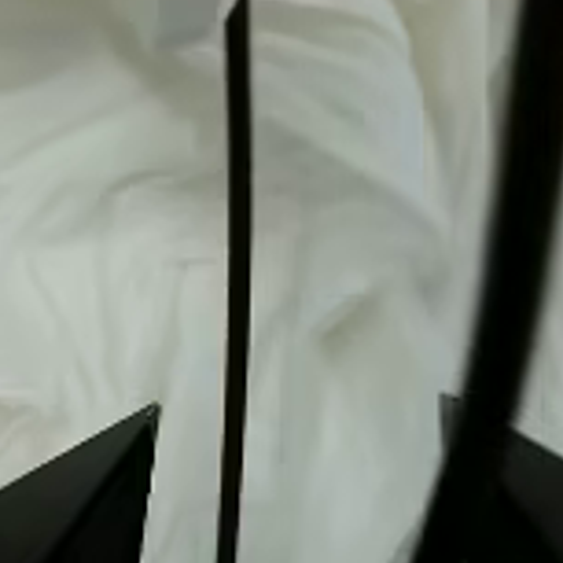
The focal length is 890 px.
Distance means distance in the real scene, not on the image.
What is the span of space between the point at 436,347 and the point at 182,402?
0.079 meters

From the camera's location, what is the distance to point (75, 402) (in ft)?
0.696

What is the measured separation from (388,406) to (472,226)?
0.190ft

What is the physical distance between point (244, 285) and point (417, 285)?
52 millimetres

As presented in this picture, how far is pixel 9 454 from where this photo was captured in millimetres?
212

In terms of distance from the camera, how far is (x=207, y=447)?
0.750ft

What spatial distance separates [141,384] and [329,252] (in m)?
0.062

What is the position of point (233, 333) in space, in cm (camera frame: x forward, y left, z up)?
(22.9, 1.2, -1.3)

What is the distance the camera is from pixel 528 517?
8.1cm

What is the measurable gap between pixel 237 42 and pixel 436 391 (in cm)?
11.3

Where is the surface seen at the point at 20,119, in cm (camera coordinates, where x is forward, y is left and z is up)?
(20.8, 6.1, 3.8)

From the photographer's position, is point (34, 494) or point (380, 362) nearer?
point (34, 494)

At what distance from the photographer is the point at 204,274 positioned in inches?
8.79

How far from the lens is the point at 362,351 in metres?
0.249

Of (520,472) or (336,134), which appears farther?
(336,134)

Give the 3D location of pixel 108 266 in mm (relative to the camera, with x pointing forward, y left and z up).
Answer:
(212, 41, 4)

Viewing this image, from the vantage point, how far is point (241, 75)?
22.4cm

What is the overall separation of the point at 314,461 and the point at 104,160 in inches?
3.94

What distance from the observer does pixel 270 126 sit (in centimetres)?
22.7

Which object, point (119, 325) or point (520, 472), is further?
point (119, 325)

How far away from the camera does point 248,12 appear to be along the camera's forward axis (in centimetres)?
22.2
